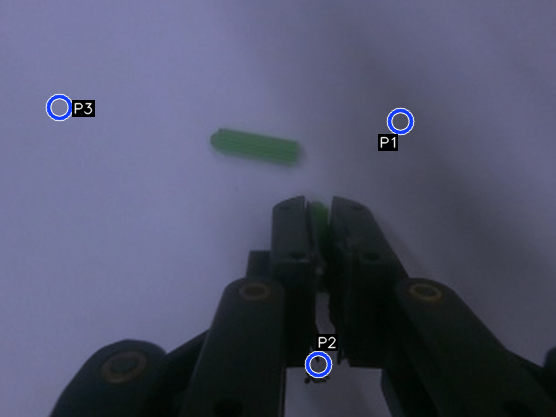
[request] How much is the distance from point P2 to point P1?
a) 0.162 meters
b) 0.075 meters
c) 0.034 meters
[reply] b) 0.075 meters
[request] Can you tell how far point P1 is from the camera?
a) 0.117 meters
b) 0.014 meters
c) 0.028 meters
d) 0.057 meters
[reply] a) 0.117 meters
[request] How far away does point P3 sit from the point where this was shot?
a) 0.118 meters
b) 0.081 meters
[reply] a) 0.118 meters
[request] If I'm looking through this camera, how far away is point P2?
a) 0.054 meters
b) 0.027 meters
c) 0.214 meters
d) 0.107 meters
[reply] d) 0.107 meters
